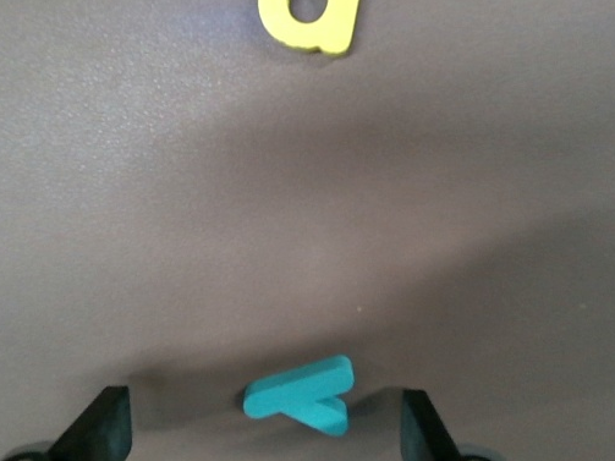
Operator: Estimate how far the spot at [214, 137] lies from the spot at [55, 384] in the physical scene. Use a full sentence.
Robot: Measured in 3D, the distance from the spot at [55, 384] to the spot at [214, 137] is 3.8 in.
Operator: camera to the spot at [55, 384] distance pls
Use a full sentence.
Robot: The picture puts the spot at [55, 384] at a depth of 5.9 in.
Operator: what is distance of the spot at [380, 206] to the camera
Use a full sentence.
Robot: In camera coordinates, the spot at [380, 206] has a depth of 5.4 in.
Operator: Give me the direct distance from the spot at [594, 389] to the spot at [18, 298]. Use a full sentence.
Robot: The estimated distance from the spot at [18, 298] to the spot at [594, 389] is 7.2 in.
